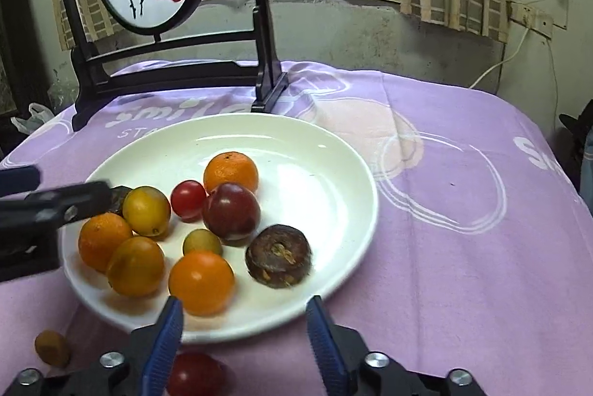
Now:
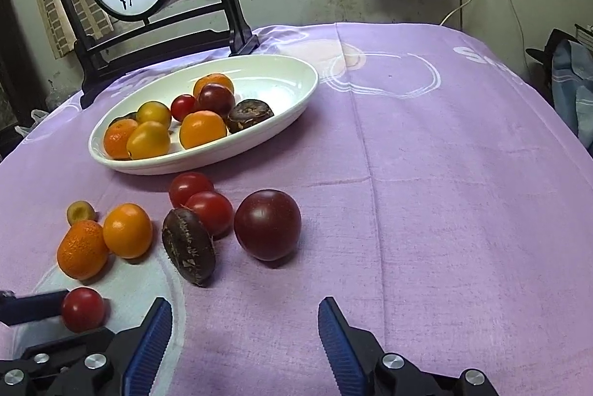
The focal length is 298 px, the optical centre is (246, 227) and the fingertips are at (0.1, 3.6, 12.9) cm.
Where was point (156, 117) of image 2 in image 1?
[150, 214]
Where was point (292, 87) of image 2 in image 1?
[333, 186]
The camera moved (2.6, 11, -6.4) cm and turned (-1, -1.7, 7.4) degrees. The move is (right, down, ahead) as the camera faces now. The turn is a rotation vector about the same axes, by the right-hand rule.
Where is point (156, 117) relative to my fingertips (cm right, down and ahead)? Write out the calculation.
Match in image 1: (150, 214)
Lens distortion: too large to triangulate
Estimated depth ≈ 27.8 cm
Right of the camera ≈ -9.1 cm
Down from the camera ≈ -11.1 cm
From the fingertips = (right, down, depth) − fingertips = (-9.1, -11.1, 27.8) − (0.1, 3.6, 12.9) = (-9.2, -14.7, 14.9) cm
Is that point where the fingertips would close? no
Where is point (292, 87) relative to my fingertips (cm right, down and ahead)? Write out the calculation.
Match in image 1: (333, 186)
Lens distortion: too large to triangulate
Estimated depth ≈ 30.4 cm
Right of the camera ≈ 5.2 cm
Down from the camera ≈ -15.5 cm
From the fingertips = (right, down, depth) − fingertips = (5.2, -15.5, 30.4) − (0.1, 3.6, 12.9) = (5.1, -19.1, 17.5) cm
Is that point where the fingertips would close? no
